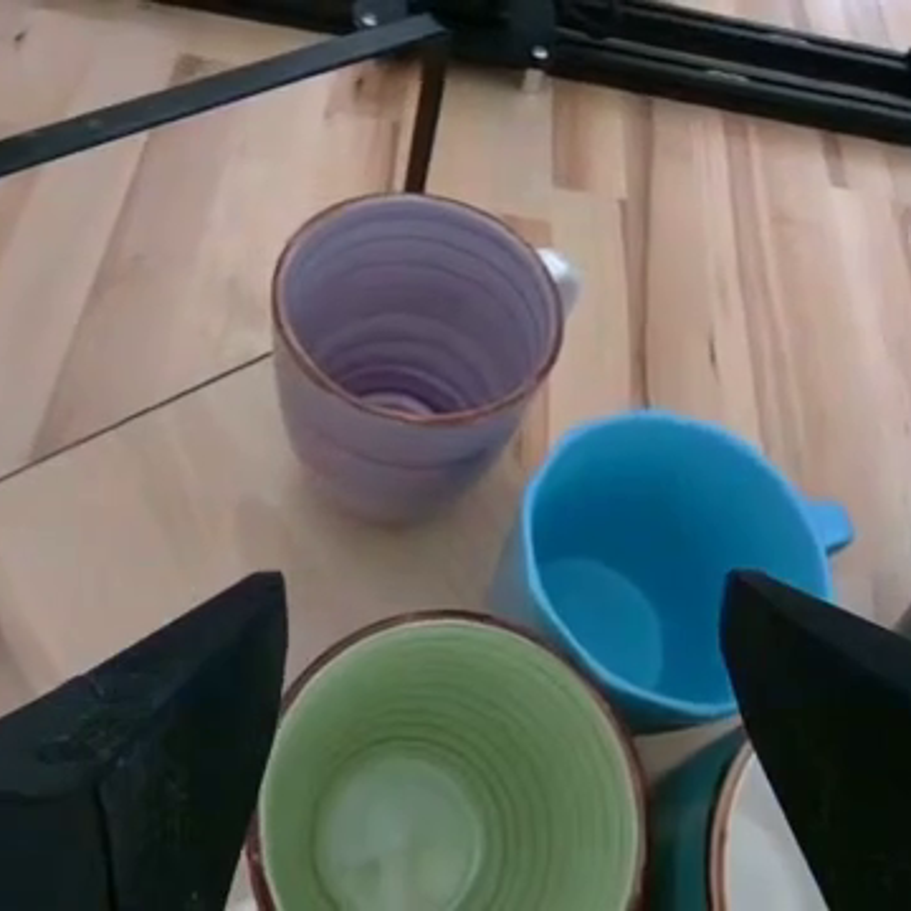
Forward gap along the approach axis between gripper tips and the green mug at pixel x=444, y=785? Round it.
0.12 m.
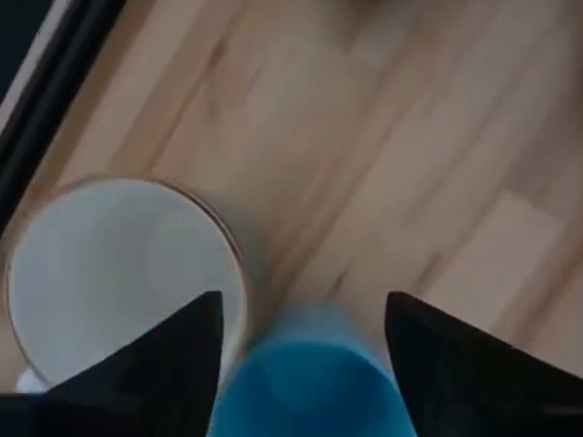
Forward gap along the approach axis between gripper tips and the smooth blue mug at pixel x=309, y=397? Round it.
0.12 m.
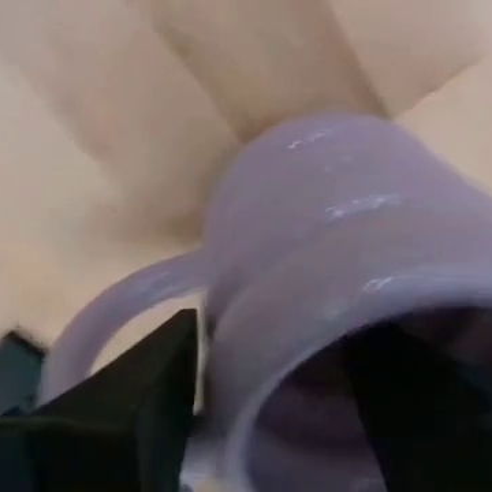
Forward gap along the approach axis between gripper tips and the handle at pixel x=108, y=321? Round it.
0.03 m.
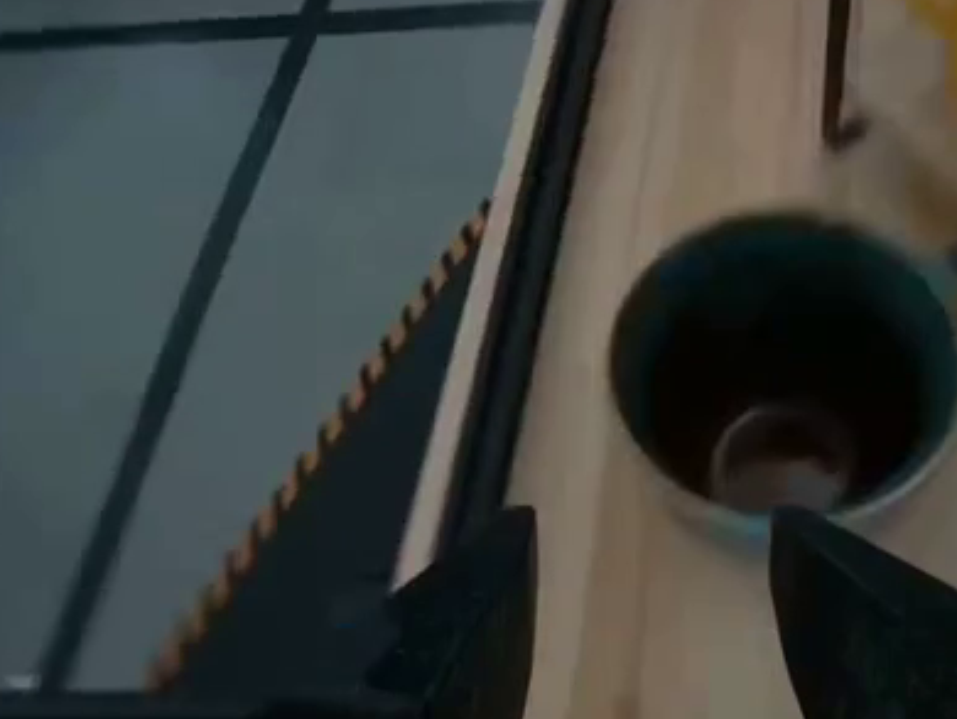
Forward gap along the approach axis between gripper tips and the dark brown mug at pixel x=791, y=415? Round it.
0.18 m.
